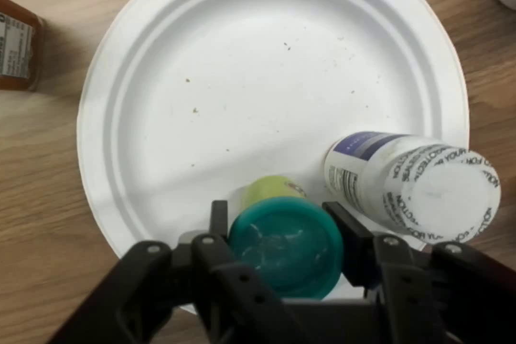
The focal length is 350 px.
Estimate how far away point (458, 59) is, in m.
0.208
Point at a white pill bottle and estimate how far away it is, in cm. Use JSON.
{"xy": [376, 167], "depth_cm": 15.4}
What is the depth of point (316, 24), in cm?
19.8
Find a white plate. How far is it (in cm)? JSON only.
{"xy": [216, 105], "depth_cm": 20.7}
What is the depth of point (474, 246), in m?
0.234
